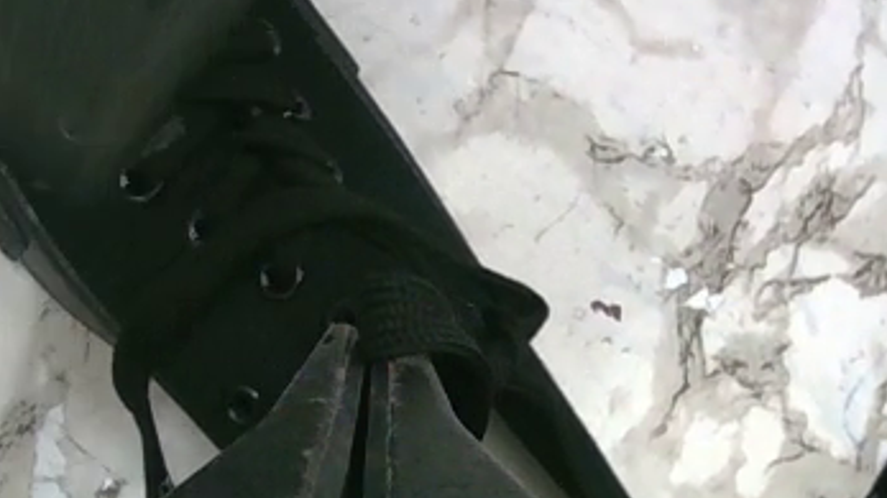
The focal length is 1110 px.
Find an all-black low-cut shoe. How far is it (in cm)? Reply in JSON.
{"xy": [210, 251], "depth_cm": 20.9}
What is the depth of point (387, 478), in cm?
9.2
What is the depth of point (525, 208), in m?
0.301
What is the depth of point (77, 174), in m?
0.213
